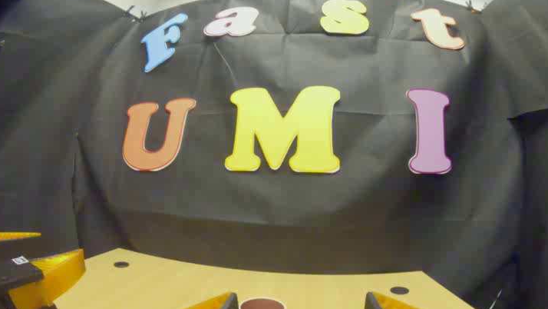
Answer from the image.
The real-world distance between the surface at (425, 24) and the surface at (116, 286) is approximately 147.3 centimeters.
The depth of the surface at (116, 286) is 47.1 centimeters.
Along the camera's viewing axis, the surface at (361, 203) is 66.0 centimeters out.
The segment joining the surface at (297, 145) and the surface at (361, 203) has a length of 27.4 centimeters.
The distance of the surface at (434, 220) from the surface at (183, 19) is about 141.2 centimeters.
